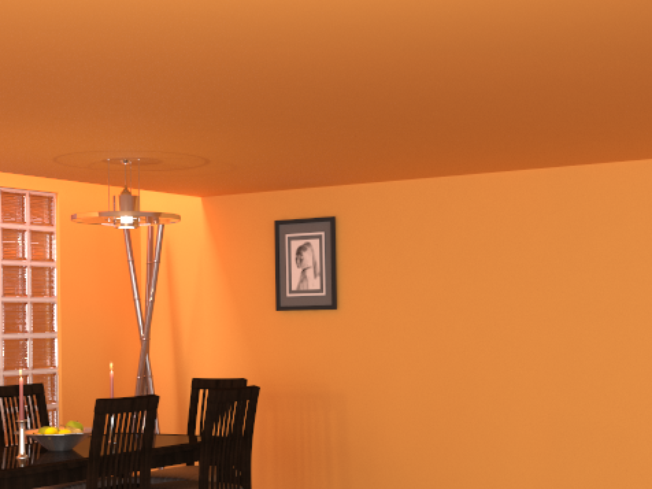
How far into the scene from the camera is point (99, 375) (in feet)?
21.0

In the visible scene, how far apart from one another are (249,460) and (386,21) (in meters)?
2.45

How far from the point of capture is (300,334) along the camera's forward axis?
6087 millimetres

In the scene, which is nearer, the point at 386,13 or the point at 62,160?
the point at 386,13

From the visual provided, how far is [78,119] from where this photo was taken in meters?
4.07

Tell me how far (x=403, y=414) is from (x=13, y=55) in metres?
3.13

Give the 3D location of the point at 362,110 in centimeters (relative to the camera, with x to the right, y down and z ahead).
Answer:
(12, -43, 391)

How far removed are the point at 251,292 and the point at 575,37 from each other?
3569 millimetres

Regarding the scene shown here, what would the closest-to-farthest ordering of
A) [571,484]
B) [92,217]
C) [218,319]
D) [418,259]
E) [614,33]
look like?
[614,33] → [92,217] → [571,484] → [418,259] → [218,319]

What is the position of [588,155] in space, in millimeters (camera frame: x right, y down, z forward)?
(1087, -370, 4991)

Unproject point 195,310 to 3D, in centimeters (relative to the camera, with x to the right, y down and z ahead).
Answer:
(-69, 35, 647)

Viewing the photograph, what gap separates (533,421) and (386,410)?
30.3 inches

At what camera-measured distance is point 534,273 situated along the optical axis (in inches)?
212

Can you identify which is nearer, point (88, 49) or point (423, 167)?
point (88, 49)

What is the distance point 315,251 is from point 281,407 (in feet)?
2.67

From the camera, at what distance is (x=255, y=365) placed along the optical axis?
6.24 m

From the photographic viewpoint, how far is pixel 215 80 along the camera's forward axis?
3.43 m

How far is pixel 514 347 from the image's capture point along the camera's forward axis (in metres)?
5.43

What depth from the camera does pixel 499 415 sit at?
545 cm

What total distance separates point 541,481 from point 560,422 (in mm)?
283

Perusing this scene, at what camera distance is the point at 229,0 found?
2601 mm

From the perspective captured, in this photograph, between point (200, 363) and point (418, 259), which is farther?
point (200, 363)

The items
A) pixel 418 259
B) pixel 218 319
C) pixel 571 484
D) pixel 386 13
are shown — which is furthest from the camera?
pixel 218 319
